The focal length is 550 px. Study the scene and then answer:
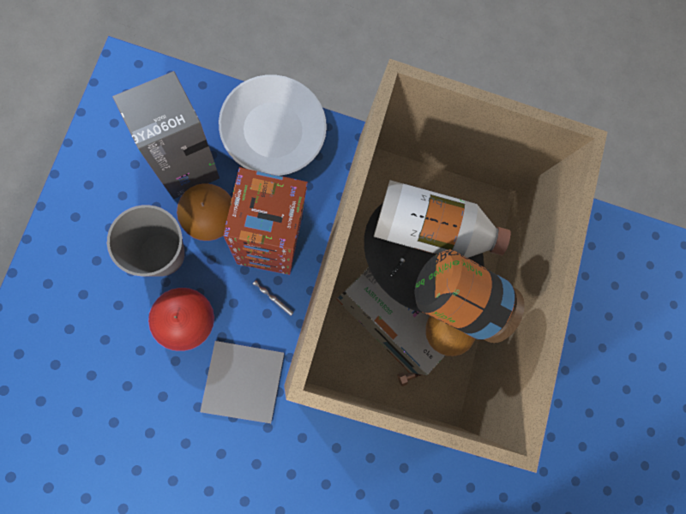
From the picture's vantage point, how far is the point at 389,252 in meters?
0.65

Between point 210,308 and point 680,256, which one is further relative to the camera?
point 680,256

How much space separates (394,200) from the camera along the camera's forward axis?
589 mm

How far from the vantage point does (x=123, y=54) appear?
800 mm

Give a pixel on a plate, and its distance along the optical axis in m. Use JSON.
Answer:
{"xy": [272, 124], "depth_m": 0.804}

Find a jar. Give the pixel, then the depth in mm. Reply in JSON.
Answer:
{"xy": [468, 297], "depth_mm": 547}

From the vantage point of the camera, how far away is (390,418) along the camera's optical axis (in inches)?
21.28

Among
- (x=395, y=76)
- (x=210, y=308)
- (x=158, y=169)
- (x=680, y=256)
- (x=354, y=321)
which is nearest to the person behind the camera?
(x=395, y=76)

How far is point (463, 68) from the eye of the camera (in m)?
1.81

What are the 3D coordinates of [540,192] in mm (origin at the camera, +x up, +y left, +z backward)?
(86, -262, -727)

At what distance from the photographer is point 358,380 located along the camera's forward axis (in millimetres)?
757

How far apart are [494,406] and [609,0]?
5.968 ft

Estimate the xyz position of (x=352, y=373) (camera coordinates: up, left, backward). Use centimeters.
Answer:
(-16.0, -1.2, -75.8)

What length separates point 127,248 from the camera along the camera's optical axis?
70.8 cm

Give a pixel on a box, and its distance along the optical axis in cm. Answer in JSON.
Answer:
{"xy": [265, 220], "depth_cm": 58.2}

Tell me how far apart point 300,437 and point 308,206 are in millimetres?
320

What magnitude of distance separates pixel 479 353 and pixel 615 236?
0.951 feet

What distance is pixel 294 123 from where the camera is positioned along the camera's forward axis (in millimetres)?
808

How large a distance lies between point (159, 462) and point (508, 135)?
60.6cm

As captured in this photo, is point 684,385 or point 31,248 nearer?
point 31,248
